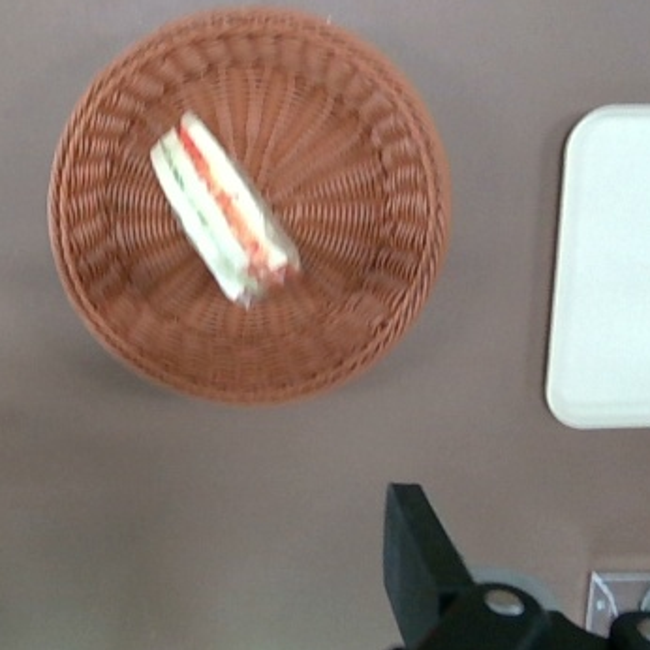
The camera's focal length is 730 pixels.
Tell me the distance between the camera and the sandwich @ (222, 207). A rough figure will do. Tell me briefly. Roughly 49 cm from the viewpoint.
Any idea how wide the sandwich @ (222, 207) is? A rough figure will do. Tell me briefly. 6 cm
